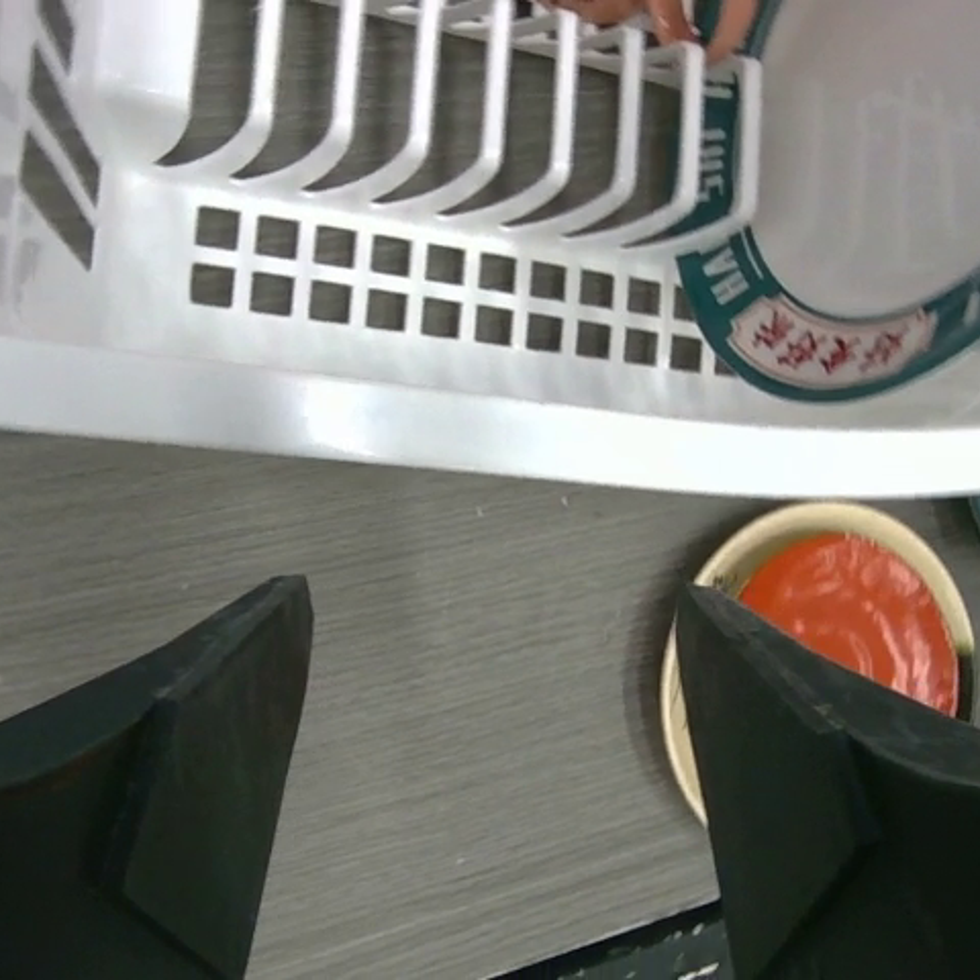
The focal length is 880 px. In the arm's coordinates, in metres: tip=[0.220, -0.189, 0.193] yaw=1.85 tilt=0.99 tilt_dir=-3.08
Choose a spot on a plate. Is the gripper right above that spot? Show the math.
Plate: at (966, 117)
Where the gripper would land: (341, 580)
Gap right in the picture ≈ 0.143 m
Gap up in the picture ≈ 0.126 m
Picture right, in the arm's axes = (cos(yaw), sin(yaw)) = (cos(1.85), sin(1.85)) = (-0.276, 0.961)
Picture up, in the arm's axes = (-sin(yaw), cos(yaw)) = (-0.961, -0.276)
Move = gap right × picture right + gap up × picture up = 0.143 × (-0.276, 0.961) + 0.126 × (-0.961, -0.276) = (-0.161, 0.103) m
New position = tip + move = (0.220, -0.189) + (-0.161, 0.103) = (0.059, -0.086) m
Length of the move = √((-0.161)² + 0.103²) = 0.191 m
Lined up (within 0.02 m)? 0.191 ≥ 0.02, so no
